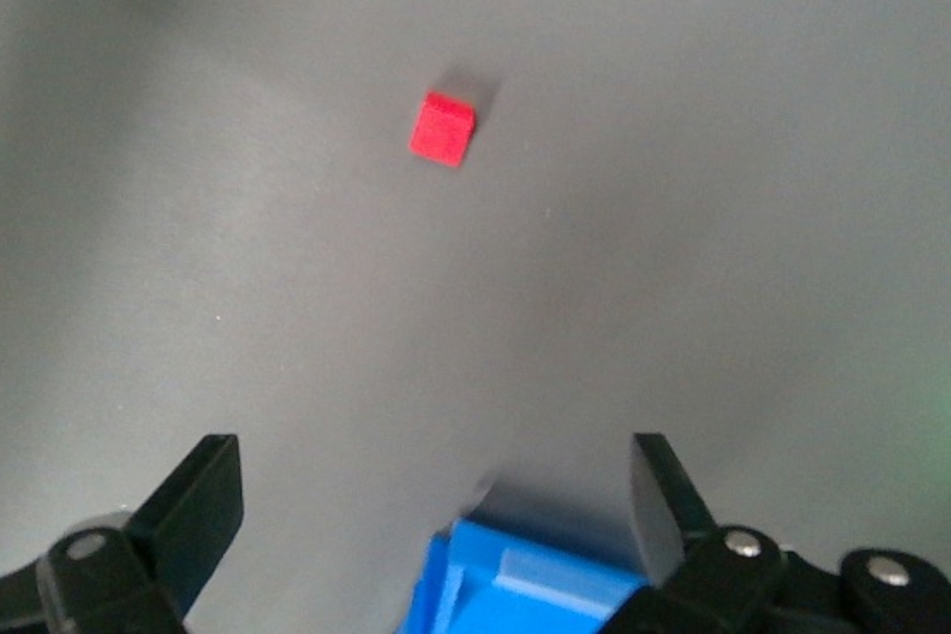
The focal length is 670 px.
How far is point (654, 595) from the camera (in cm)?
8.7
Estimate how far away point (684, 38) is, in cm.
46.1
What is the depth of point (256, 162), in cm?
50.2
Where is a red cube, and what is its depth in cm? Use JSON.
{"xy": [448, 119], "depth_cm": 46.2}
